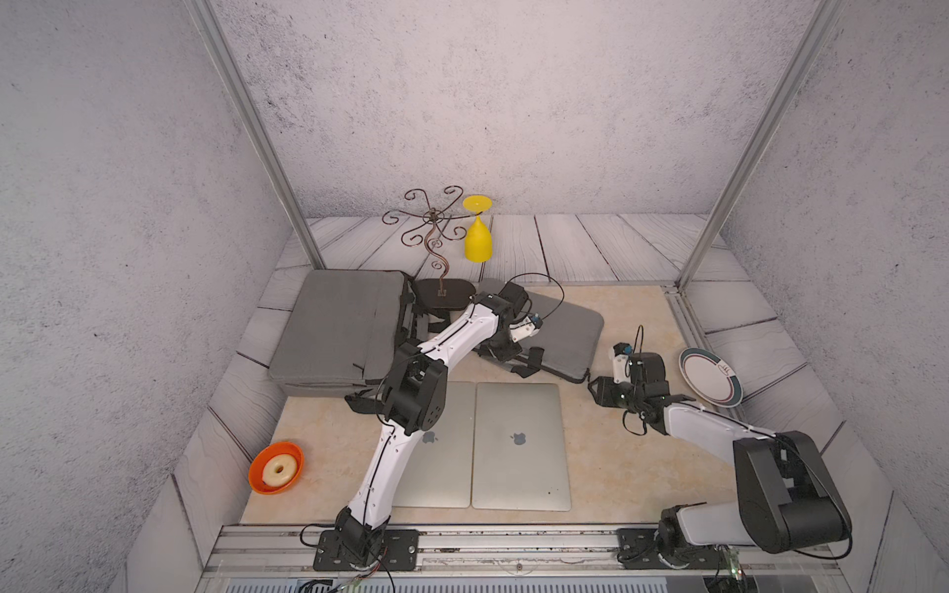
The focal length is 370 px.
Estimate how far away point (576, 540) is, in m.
0.760
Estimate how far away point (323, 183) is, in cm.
99.9
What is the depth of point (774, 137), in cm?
87.4
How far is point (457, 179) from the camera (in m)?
1.003
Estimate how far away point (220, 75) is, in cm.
77.9
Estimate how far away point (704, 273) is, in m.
1.168
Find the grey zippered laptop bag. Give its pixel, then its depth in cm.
(344, 331), 101.4 cm
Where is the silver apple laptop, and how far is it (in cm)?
(429, 472), 108.8 cm
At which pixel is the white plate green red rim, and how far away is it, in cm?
(711, 377), 102.2 cm
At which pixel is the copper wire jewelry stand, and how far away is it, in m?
(441, 293), 1.188 m
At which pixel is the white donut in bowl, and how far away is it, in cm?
(278, 471), 81.7 cm
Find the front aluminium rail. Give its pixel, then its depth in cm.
(572, 549), 75.8 cm
